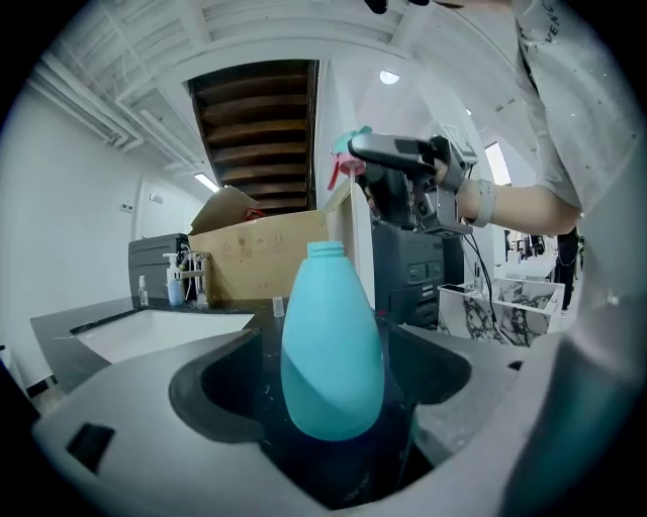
For my depth test, please say which of the teal spray bottle @ x=333, y=344 and the surface at x=400, y=204 is the farther object.
surface at x=400, y=204
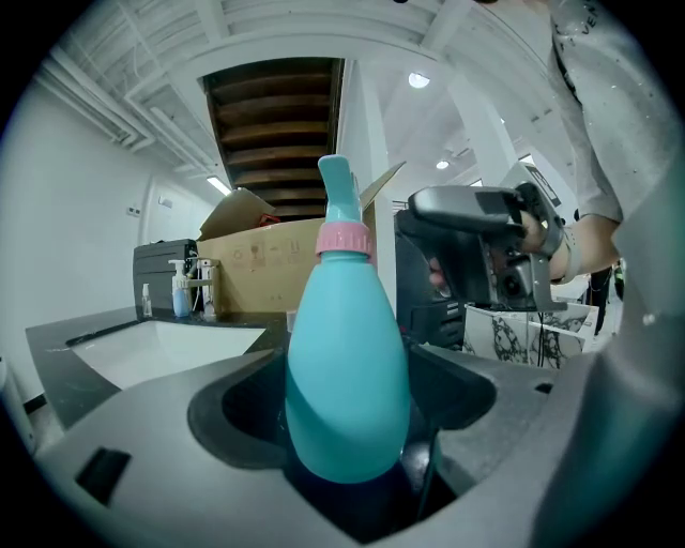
For my depth test, please say which of the surface at x=290, y=230 and the teal spray bottle @ x=348, y=354 is the farther object.
surface at x=290, y=230
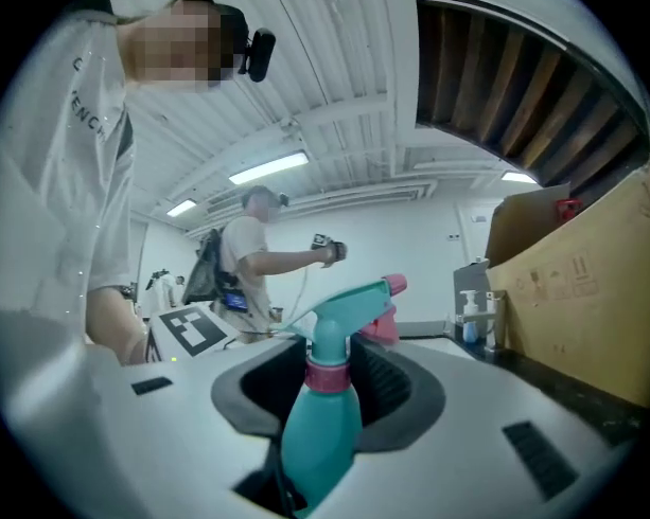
For my depth test, please say which of the surface at x=208, y=203 and the pink collar @ x=329, y=376 is the farther object.
surface at x=208, y=203
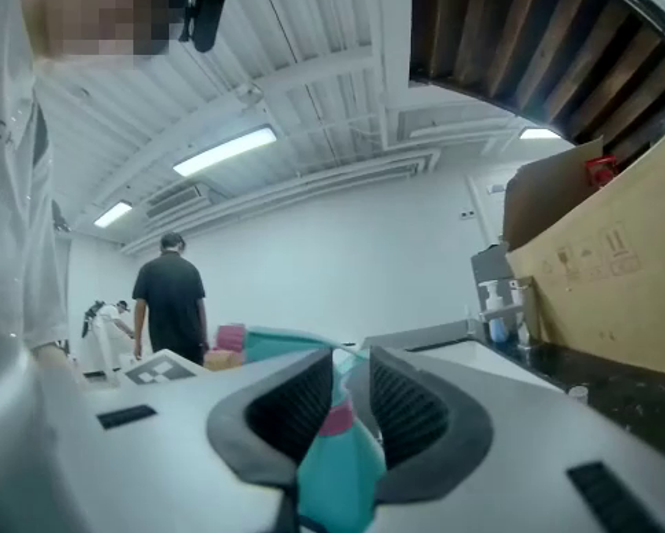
For my depth test, please say which of the surface at x=337, y=182 and the pink collar @ x=335, y=421 is the farther object.
surface at x=337, y=182
